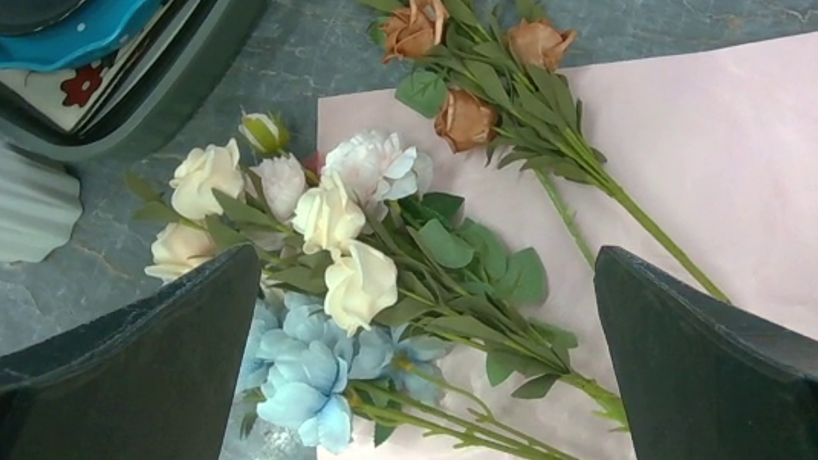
From the wrist camera, does the cream rose at (363,288) show up left or right of the gripper? Answer in JSON.
=> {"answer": "left"}
Do you know how far the fingertips are from the pink paper sheet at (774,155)? [meters] Answer in JSON.
=> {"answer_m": 0.327}
So how far away from us is the cream rose at (363,288) in this picture? [meters] Answer in JSON.
=> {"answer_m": 0.308}
